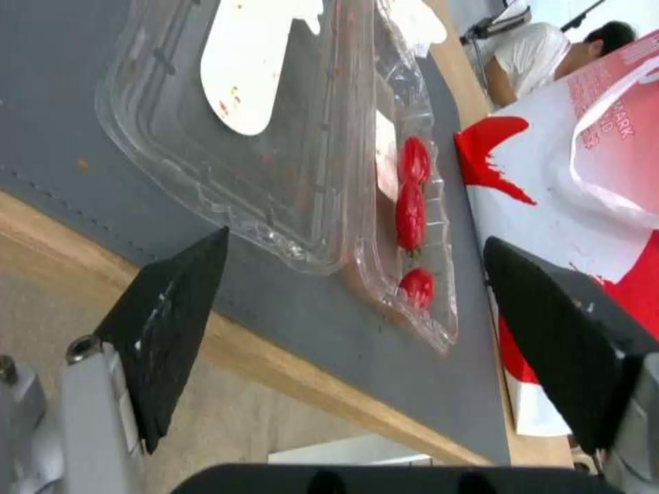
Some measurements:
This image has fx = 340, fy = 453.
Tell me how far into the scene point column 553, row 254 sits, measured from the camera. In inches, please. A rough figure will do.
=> Somewhere near 12 inches.
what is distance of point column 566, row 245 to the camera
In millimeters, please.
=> Its depth is about 309 millimeters.
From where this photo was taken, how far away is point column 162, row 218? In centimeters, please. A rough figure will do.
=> Estimated at 11 centimeters.
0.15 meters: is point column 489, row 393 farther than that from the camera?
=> Yes
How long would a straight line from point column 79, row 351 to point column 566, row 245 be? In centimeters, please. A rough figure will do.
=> Just about 36 centimeters.
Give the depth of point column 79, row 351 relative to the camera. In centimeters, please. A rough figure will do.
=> Somewhere near 7 centimeters.
